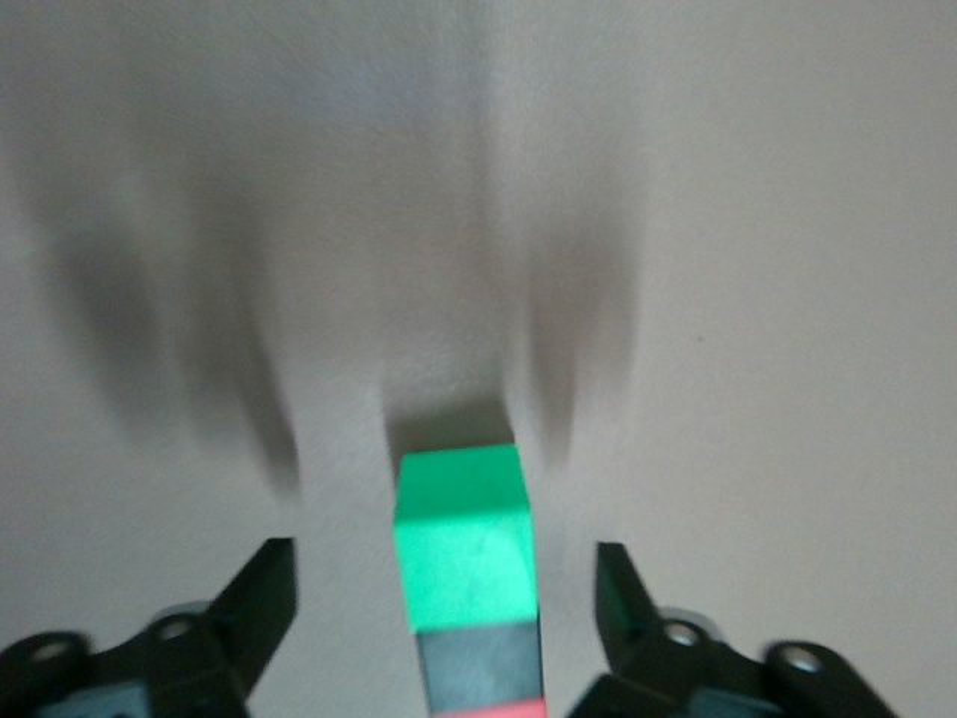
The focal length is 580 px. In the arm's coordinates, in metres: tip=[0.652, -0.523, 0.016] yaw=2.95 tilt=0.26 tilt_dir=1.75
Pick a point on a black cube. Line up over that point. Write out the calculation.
Black cube: at (479, 663)
Going straight down, the gripper lands at: (446, 584)
Error right in the image ≈ 0.008 m
Error up in the image ≈ -0.009 m
Image right, in the arm's axes = (cos(yaw), sin(yaw)) = (cos(2.95), sin(2.95)) = (-0.982, 0.190)
Image up, in the arm's axes = (-sin(yaw), cos(yaw)) = (-0.190, -0.982)
Move = error right * image right + error up * image up = 0.008 * (-0.982, 0.190) + (-0.009) * (-0.190, -0.982) = (-0.006, 0.010) m
Target = tip + move = (0.652, -0.523) + (-0.006, 0.010) = (0.646, -0.513) m
Length of the move = sqrt((-0.006)^2 + 0.010^2) = 0.012 m
Lined up before the move (within 0.02 m)? 0.012 < 0.02, so yes
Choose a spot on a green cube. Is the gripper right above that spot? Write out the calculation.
Green cube: at (465, 539)
Going straight down, the gripper lands at: (446, 584)
Error right in the image ≈ 0.005 m
Error up in the image ≈ 0.030 m
Image right, in the arm's axes = (cos(yaw), sin(yaw)) = (cos(2.95), sin(2.95)) = (-0.982, 0.190)
Image up, in the arm's axes = (-sin(yaw), cos(yaw)) = (-0.190, -0.982)
Move = error right * image right + error up * image up = 0.005 * (-0.982, 0.190) + 0.030 * (-0.190, -0.982) = (-0.011, -0.029) m
Target = tip + move = (0.652, -0.523) + (-0.011, -0.029) = (0.641, -0.552) m
Length of the move = sqrt((-0.011)^2 + (-0.029)^2) = 0.031 m
Lined up (within 0.02 m)? 0.031 >= 0.02, so no
